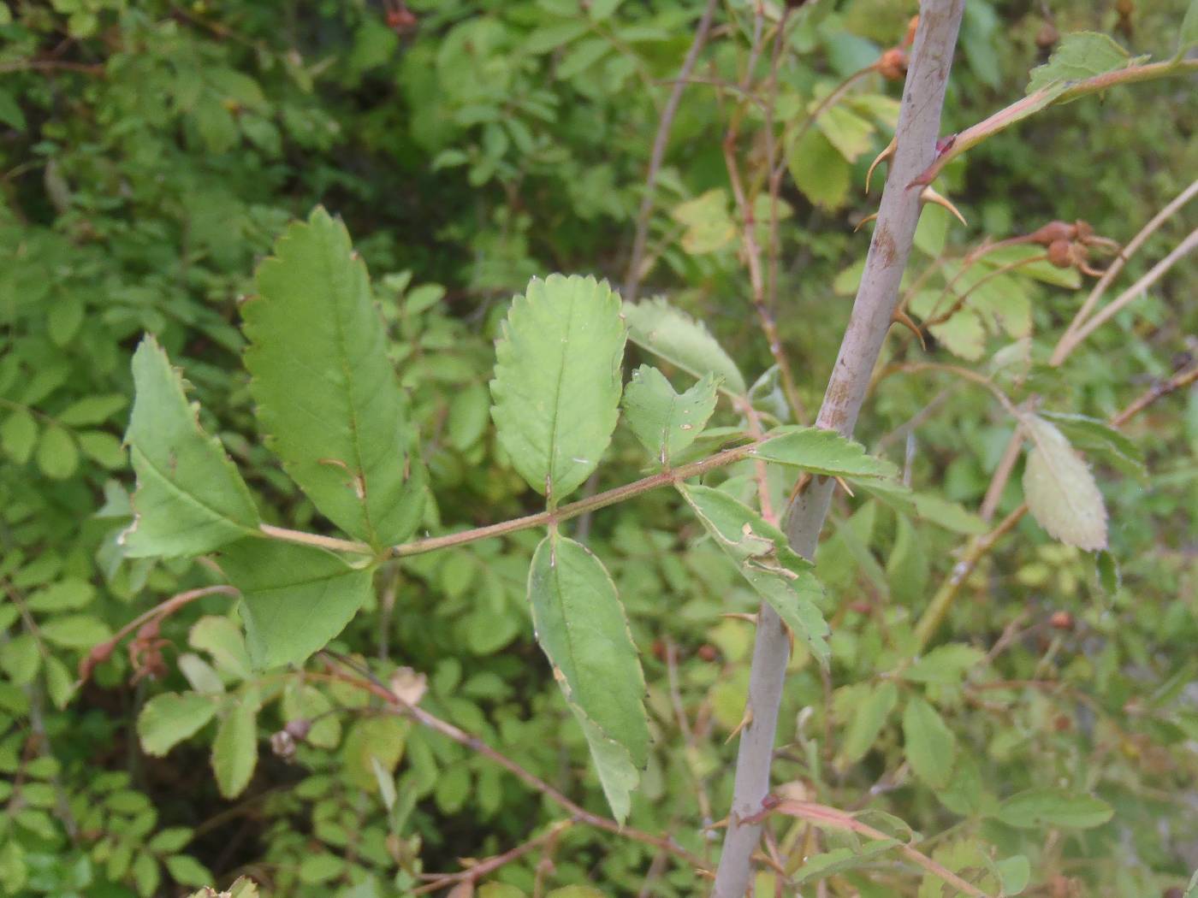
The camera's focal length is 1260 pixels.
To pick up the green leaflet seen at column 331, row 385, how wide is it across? 0.015 m.
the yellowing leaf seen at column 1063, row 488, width 0.011 m.
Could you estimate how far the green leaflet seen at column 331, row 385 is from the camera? 0.140 m.
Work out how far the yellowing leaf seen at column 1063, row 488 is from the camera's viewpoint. 0.193 m.
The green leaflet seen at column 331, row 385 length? 0.037 m.
